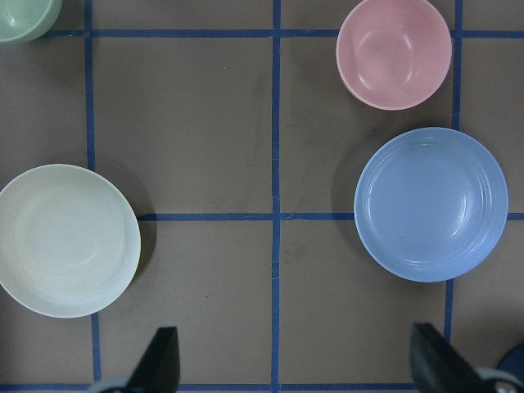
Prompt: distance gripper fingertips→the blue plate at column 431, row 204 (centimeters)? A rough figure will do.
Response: Around 41 centimeters.

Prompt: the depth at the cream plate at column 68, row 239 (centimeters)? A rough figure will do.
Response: Around 51 centimeters.

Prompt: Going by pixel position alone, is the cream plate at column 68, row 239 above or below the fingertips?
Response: Above.

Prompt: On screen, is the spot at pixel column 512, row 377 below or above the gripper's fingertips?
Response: Below.

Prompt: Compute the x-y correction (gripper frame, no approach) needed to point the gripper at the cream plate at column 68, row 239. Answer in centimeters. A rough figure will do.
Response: 27 centimeters to the left; 4 centimeters down.

